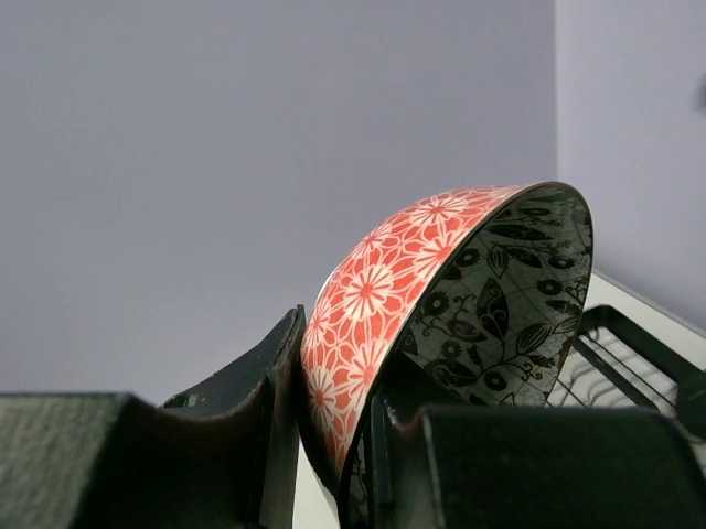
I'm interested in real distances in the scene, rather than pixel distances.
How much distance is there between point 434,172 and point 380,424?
0.758m

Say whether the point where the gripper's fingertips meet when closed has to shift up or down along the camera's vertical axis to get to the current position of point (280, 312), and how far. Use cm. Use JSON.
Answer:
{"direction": "down", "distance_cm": 6.4}

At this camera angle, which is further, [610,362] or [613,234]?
[613,234]

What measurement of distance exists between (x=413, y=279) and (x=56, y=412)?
2.65 inches

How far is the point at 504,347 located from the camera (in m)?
0.173

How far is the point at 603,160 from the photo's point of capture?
2.401ft

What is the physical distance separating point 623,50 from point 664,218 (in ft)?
0.863

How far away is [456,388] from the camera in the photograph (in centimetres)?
17.5

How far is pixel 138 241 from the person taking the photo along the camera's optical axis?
637 mm

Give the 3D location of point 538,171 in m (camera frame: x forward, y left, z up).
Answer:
(0.834, -0.364, 0.187)

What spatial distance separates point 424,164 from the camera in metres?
0.742

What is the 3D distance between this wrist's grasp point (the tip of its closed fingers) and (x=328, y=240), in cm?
60.2

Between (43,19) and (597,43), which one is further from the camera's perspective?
(597,43)

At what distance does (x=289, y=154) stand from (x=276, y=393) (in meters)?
0.613

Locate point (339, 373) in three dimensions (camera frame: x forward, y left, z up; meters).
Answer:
(0.092, 0.003, -0.023)

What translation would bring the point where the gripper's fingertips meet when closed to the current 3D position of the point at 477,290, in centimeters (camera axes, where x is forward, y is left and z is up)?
(2.1, -5.5, 0.9)

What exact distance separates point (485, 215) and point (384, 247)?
0.024m

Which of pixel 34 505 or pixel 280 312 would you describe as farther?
pixel 280 312

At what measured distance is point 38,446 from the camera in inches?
1.25

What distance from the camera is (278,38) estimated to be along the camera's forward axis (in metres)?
0.576

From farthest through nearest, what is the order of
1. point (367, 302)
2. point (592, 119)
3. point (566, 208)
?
point (592, 119), point (566, 208), point (367, 302)

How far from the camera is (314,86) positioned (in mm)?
621

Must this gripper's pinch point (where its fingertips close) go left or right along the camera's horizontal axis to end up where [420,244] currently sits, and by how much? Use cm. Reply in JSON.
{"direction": "right", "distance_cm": 2.2}

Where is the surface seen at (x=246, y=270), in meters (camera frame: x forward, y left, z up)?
(0.720, 0.175, -0.005)

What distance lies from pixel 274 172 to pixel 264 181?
0.067 ft

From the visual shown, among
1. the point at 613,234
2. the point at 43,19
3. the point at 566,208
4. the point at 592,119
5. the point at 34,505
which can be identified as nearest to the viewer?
the point at 34,505

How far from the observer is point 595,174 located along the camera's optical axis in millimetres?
762
